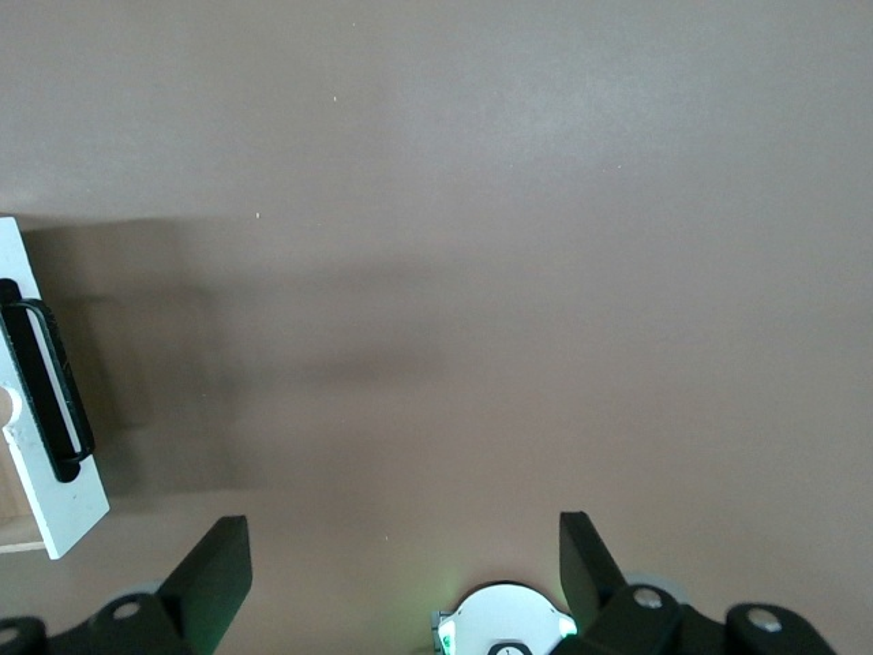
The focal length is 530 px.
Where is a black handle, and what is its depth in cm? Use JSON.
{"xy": [17, 310], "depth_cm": 47.0}
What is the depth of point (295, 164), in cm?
57.5
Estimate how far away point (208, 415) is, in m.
0.668
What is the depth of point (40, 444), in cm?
49.8
